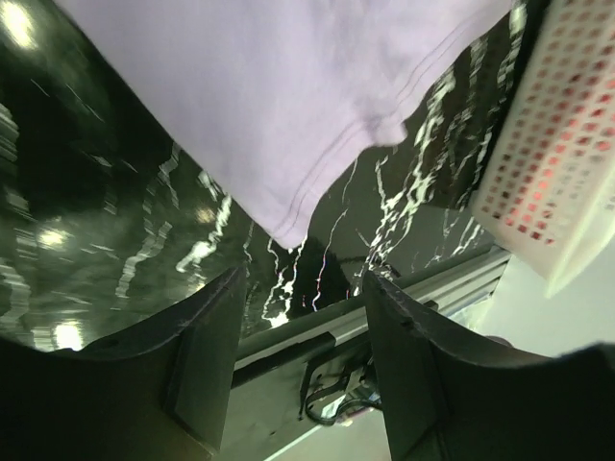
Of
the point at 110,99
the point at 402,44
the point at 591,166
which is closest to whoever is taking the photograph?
the point at 110,99

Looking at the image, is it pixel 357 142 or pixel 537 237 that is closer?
pixel 357 142

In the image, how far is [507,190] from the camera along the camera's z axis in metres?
0.344

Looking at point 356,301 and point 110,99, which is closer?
point 110,99

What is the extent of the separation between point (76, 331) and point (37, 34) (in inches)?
4.94

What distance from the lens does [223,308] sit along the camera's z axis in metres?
0.117

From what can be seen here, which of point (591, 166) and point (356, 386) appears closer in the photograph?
point (591, 166)

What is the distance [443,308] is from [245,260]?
1.139ft

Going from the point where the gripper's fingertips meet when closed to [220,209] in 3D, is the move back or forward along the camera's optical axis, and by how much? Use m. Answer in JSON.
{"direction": "forward", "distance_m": 0.047}

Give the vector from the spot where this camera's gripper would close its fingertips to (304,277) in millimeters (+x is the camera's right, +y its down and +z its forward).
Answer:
(-2, 11, 119)

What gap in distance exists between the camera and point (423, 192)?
321 mm

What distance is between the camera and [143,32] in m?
0.137

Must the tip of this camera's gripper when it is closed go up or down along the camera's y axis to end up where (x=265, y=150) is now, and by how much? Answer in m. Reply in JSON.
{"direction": "up", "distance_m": 0.062}

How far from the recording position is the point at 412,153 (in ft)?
0.936

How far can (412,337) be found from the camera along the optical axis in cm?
8.7

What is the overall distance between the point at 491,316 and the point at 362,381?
358 mm

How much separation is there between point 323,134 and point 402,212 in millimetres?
130

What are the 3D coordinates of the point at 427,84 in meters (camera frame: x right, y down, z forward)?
(0.076, -0.096, 0.241)

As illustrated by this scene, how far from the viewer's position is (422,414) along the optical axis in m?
0.079

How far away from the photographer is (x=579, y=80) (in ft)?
0.942

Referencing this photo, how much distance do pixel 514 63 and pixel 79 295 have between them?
0.368 metres

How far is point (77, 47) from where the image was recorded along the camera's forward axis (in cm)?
12.8

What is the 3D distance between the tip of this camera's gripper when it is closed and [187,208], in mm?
74

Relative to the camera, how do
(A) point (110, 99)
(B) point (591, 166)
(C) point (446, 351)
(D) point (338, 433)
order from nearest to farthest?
(C) point (446, 351) → (A) point (110, 99) → (B) point (591, 166) → (D) point (338, 433)

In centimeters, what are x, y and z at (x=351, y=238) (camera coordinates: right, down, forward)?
(3.2, 0.3, 28.4)

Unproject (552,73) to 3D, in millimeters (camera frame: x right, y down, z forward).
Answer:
(200, -132, 305)

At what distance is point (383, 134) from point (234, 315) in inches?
5.48
